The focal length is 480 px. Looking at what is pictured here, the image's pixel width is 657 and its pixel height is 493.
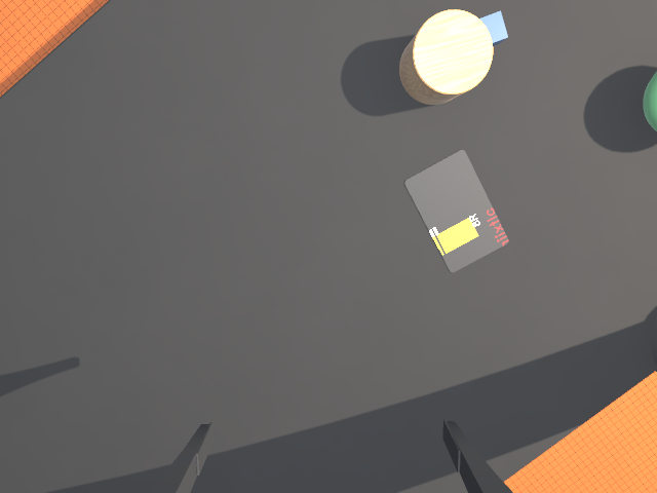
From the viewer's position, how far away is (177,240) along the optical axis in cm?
38.8

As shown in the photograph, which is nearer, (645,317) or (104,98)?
(104,98)

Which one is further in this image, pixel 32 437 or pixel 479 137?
pixel 32 437

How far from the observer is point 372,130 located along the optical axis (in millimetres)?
379

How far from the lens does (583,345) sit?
0.41 metres

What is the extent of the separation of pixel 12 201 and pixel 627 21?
19.60 inches

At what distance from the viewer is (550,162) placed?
0.39 meters

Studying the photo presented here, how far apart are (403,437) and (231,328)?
17.7 cm

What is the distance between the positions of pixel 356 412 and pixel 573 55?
33.7 cm

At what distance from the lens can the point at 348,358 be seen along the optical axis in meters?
0.41

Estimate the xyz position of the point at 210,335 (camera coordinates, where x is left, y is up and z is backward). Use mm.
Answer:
(97, -74, -401)

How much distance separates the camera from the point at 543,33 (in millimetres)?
372

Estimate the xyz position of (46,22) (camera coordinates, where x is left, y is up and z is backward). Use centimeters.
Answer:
(58.9, 46.9, -101.1)

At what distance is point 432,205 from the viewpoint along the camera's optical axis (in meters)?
0.39

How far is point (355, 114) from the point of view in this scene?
377mm

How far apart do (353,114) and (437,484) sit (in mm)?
327

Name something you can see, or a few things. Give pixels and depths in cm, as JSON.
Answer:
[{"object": "card", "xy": [457, 211], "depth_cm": 39.0}, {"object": "block", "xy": [495, 27], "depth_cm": 35.1}, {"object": "cylinder", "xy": [446, 58], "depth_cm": 32.1}]

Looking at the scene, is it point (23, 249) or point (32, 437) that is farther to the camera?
point (32, 437)
